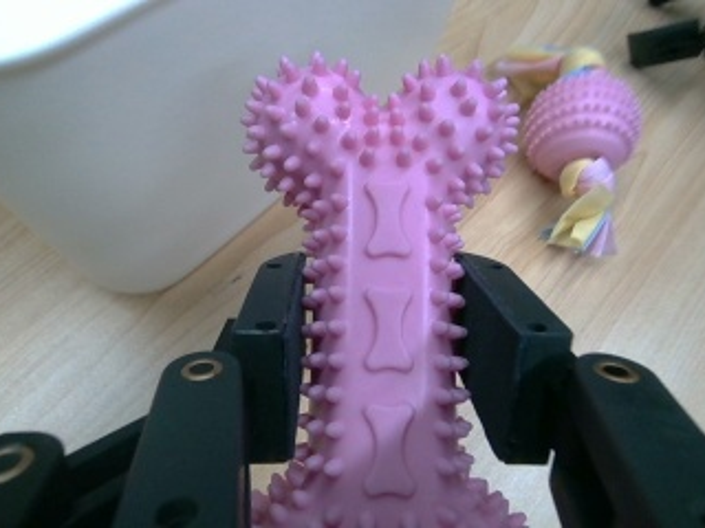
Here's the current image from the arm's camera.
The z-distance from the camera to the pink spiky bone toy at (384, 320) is 73 mm.
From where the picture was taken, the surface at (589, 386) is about 65 mm away.
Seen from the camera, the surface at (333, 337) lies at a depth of 73 mm.
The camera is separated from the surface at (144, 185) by 151 mm.
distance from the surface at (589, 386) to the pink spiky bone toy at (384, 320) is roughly 29 mm
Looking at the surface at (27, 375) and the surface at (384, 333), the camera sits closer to the surface at (384, 333).
